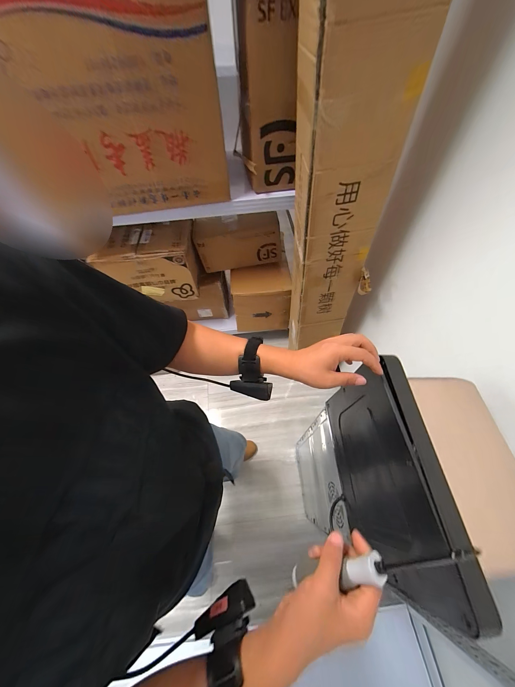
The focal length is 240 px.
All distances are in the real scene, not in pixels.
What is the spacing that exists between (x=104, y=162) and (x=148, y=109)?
18.2 centimetres

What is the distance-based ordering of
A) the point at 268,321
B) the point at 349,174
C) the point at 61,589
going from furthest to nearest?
the point at 268,321 > the point at 349,174 > the point at 61,589

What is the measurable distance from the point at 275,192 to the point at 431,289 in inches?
24.82

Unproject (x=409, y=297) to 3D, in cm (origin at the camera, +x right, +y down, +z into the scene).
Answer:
(54.6, -16.6, 86.6)

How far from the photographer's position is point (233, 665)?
9.26 inches

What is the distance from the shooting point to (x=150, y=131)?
0.63 metres

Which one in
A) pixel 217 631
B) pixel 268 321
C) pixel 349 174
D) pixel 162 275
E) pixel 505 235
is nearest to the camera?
pixel 217 631

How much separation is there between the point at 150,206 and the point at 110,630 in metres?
0.93

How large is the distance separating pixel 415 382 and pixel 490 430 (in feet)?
0.39

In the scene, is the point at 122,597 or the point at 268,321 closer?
the point at 122,597

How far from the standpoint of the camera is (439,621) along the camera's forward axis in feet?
2.36

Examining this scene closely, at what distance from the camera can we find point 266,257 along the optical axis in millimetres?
1215

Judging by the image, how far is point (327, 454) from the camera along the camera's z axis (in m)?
1.17

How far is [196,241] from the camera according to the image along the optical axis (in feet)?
3.62

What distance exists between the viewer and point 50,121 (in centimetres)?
58.8

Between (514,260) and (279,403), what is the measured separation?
3.634ft

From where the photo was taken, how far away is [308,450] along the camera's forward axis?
47.84 inches

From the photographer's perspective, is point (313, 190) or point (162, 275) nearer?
point (313, 190)

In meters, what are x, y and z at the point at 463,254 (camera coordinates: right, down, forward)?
(0.619, -0.268, 0.727)

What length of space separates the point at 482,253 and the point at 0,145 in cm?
134.4

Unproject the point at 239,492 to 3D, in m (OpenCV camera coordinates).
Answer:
(-0.086, 0.727, 1.180)

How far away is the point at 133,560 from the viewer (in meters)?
0.24
